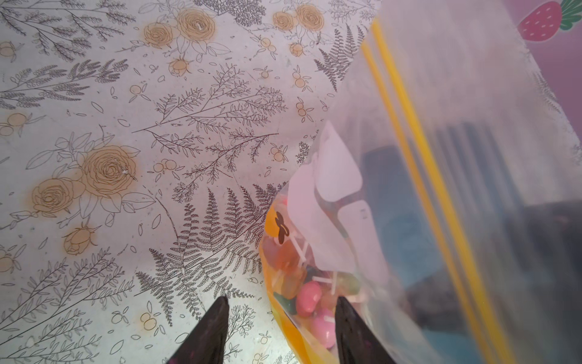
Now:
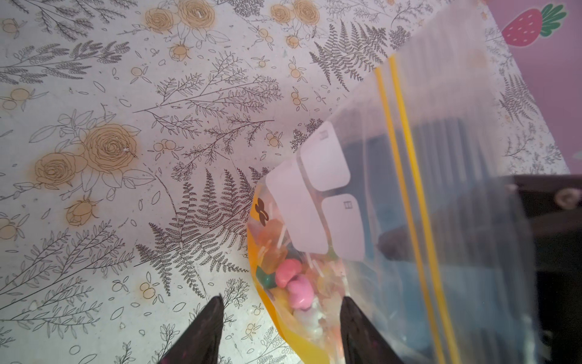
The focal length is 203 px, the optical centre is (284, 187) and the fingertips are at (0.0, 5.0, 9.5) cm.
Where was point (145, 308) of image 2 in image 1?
[146, 340]
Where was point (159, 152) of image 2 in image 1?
[159, 173]
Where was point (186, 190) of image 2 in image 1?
[188, 212]
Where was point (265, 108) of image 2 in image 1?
[269, 121]
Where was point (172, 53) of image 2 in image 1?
[171, 68]
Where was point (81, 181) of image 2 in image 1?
[79, 207]
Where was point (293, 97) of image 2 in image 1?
[298, 108]
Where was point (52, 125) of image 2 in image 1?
[50, 150]
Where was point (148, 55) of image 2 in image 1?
[147, 71]
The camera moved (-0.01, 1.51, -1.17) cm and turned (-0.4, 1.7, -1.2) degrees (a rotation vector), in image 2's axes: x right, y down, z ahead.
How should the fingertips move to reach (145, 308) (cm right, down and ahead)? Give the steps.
In image 1: (146, 340)
Lens distortion: small
Without the rotation = (146, 340) rotated by (0.4, -1.7, 1.2) degrees = (135, 338)
Parallax in y = 338 - 308 = 30 px
Pixels from centre = 338 - 187 = 151 px
Depth = (focal length * move down - pixels from centre * move ahead) / parallax = (203 * 1.51 - 151 * (-1.17)) / 30 = (306.53 - (-176.67)) / 30 = 483.2 / 30 = 16.1 cm
Right of the camera ~ -10.9 cm
Down from the camera ~ 8.9 cm
From the fingertips = (right, down, depth) - fingertips = (-10.9, 8.9, 16.1) - (0.0, 5.0, 9.5) = (-10.9, 3.9, 6.6) cm
Between the fingers? no
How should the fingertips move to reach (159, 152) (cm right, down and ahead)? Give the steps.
In image 1: (159, 173)
Lens distortion: small, but non-square pixels can throw off triangulation
Depth by eye ~ 19.3 cm
Right of the camera ~ -11.8 cm
Down from the camera ~ -3.2 cm
From the fingertips = (right, down, depth) - fingertips = (-11.8, -3.2, 19.3) - (0.0, 5.0, 9.5) = (-11.8, -8.2, 9.8) cm
Between the fingers? no
